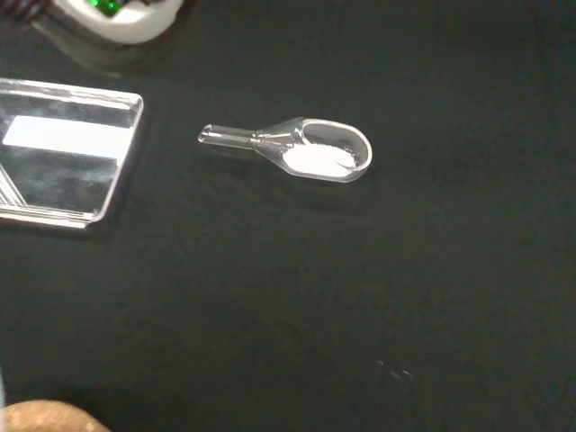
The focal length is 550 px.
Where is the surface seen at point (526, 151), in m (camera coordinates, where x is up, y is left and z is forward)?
(0.042, -0.151, 0.355)

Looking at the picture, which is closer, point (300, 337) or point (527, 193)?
point (300, 337)

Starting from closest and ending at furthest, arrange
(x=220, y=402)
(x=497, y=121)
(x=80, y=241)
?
(x=220, y=402)
(x=80, y=241)
(x=497, y=121)

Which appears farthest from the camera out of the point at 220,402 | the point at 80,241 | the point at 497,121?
the point at 497,121

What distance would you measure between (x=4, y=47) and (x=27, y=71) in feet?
0.099

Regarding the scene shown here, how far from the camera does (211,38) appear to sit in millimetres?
397

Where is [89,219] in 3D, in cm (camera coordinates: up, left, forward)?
(-0.1, 11.5, 31.6)

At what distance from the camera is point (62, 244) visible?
308 millimetres

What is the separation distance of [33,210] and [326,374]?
0.189m

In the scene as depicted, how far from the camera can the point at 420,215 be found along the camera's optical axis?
0.326 meters

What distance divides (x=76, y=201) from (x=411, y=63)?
244 mm

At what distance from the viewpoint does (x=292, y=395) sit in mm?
271

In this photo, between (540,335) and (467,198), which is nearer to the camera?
(540,335)

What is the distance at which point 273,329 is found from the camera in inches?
11.30

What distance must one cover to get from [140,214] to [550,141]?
0.863ft

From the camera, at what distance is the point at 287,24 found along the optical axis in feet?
1.338

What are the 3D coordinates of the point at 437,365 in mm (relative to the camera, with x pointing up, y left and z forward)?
(-76, -75, 281)

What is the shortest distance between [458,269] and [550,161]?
105 millimetres

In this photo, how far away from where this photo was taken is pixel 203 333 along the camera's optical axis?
285mm

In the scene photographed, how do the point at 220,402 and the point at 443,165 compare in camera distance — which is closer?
the point at 220,402

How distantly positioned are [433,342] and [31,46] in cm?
32.9

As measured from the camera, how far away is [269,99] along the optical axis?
37.0cm

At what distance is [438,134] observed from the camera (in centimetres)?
35.9
